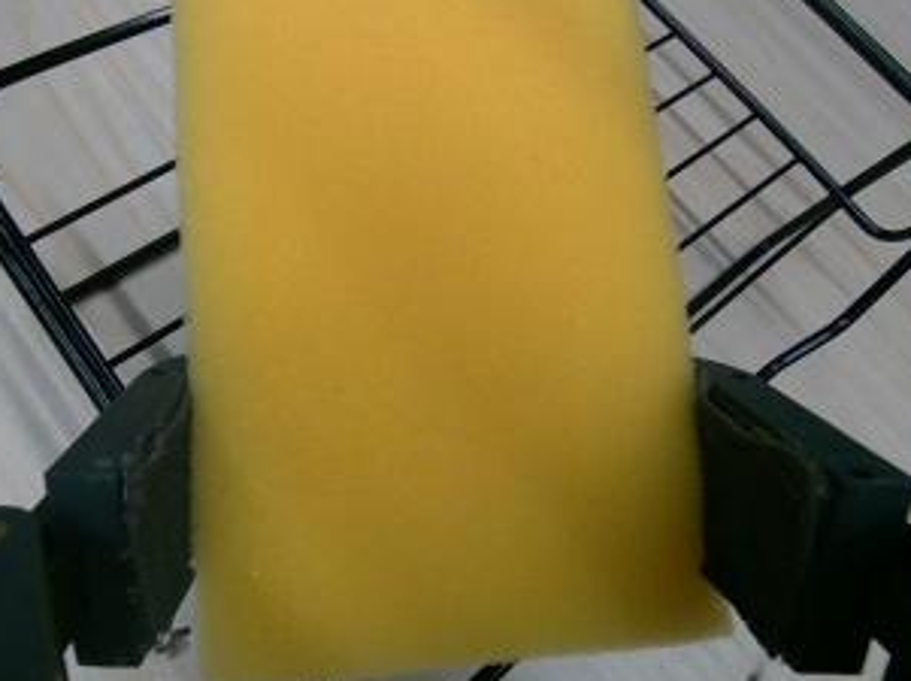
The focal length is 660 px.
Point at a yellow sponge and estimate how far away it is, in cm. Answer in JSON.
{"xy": [449, 497], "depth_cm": 8.4}
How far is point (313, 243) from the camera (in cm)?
8.7
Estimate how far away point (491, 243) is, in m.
0.087
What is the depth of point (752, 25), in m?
0.261
